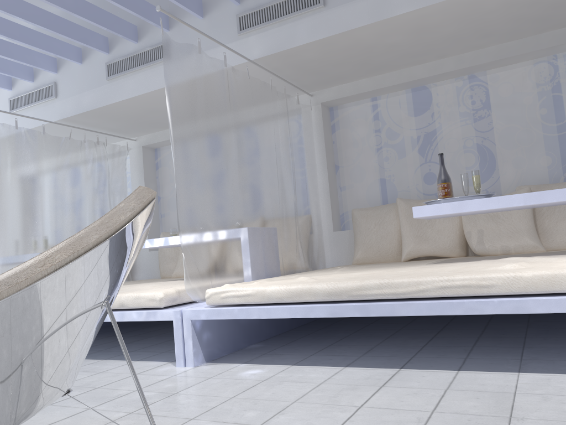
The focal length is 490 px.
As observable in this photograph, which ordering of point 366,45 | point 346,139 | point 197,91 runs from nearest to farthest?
1. point 197,91
2. point 366,45
3. point 346,139

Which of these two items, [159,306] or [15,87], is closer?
[159,306]

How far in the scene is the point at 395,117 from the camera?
4.35 meters

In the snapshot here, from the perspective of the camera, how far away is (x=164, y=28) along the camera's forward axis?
4004 millimetres

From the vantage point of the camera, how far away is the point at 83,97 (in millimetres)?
4516

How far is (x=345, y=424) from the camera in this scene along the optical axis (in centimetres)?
154

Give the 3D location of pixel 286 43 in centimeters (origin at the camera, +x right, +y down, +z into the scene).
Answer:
(2, -121, 353)

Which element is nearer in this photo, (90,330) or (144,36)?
(90,330)

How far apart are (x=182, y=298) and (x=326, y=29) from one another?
204 cm

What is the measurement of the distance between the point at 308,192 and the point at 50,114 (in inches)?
104

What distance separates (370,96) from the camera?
4424 millimetres

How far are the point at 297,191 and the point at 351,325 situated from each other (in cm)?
118

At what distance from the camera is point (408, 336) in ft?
9.43

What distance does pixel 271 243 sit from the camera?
353 centimetres

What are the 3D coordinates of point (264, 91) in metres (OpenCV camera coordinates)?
(-0.14, -0.92, 3.74)

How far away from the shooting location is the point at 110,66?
14.2 ft

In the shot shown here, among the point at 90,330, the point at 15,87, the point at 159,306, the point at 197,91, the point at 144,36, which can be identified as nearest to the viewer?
the point at 90,330

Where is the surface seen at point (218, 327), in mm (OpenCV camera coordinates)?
(-366, 652, 2784)

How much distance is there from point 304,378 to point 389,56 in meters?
2.67

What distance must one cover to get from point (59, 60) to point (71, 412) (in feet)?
12.4

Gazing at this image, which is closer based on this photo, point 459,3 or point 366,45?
point 459,3

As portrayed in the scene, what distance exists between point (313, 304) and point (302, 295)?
0.22 ft

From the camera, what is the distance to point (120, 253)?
3.97ft
